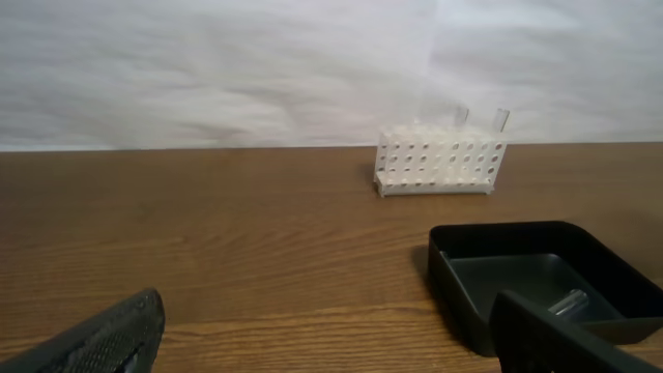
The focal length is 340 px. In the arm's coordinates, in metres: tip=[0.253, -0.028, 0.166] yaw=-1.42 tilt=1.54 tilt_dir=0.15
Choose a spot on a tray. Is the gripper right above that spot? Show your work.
Tray: pixel (508, 275)
Going straight down, the gripper lands: below the image
Gap right in the image ≈ 0.194 m
Gap up in the image ≈ 0.219 m
Image right, in the arm's axes = (cos(yaw), sin(yaw)) = (cos(-1.42), sin(-1.42)) = (0.150, -0.989)
Image up, in the arm's axes = (-sin(yaw), cos(yaw)) = (0.989, 0.150)
Move = gap right × image right + gap up × image up = 0.194 × (0.150, -0.989) + 0.219 × (0.989, 0.150) = (0.246, -0.159) m
Target = tip + move = (0.253, -0.028) + (0.246, -0.159) = (0.499, -0.187) m
Distance to move = √(0.246² + (-0.159)²) = 0.293 m
Lined up (within 0.02 m)? 0.293 ≥ 0.02, so no
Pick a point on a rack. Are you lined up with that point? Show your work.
Rack: pixel (440, 161)
Going straight down, the gripper lands: below the image
Gap right in the image ≈ 0.149 m
Gap up in the image ≈ 0.390 m
Image right, in the arm's axes = (cos(yaw), sin(yaw)) = (cos(-1.42), sin(-1.42)) = (0.150, -0.989)
Image up, in the arm's axes = (-sin(yaw), cos(yaw)) = (0.989, 0.150)
Move = gap right × image right + gap up × image up = 0.149 × (0.150, -0.989) + 0.390 × (0.989, 0.150) = (0.408, -0.089) m
Target = tip + move = (0.253, -0.028) + (0.408, -0.089) = (0.661, -0.117) m
Distance to move = √(0.408² + (-0.089)²) = 0.418 m
Lined up (within 0.02 m)? 0.418 ≥ 0.02, so no
